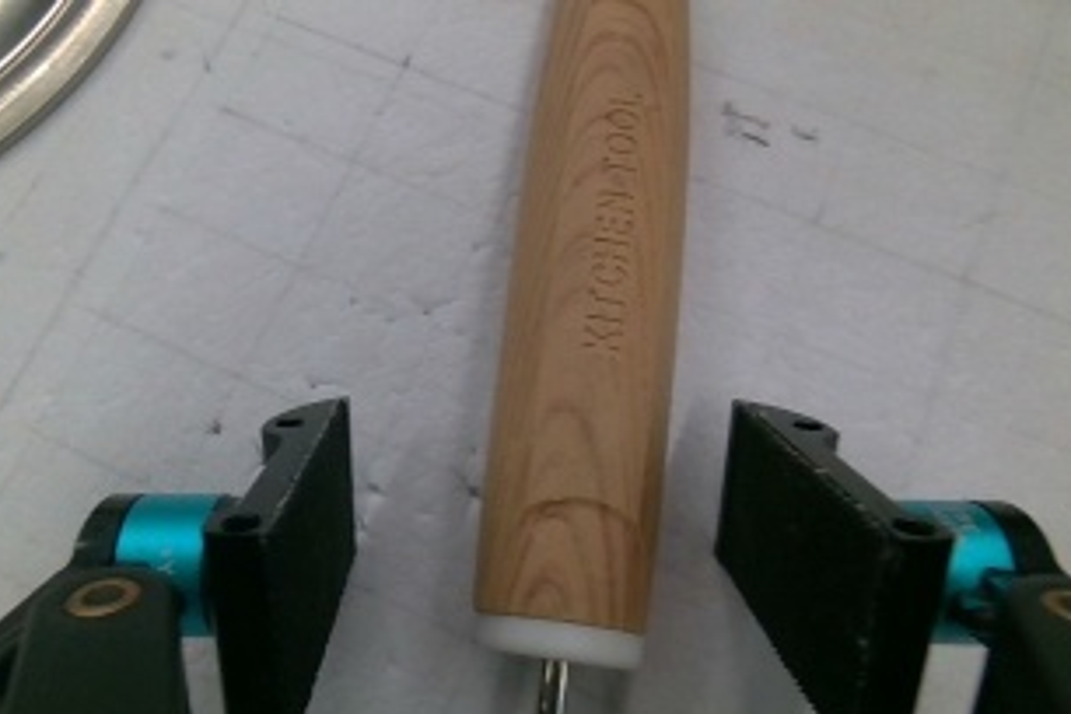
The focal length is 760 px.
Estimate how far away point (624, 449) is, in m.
0.091
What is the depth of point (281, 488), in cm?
7.2
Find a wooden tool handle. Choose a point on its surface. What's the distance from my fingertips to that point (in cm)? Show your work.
Where the fingertips would meet: at (530, 470), depth ~ 11.4 cm
Wooden tool handle: at (596, 316), depth ~ 9.5 cm
Forward = object depth - fingertip depth = 9.5 - 11.4 = -1.9 cm
Right of the fingertips ~ 0.7 cm
Down from the fingertips ~ -2.0 cm
Total distance = sqrt(forward**2 + right**2 + down**2) = sqrt((-1.9)**2 + 0.7**2 + (-2.0)**2) = 2.8 cm
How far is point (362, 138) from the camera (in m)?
0.123
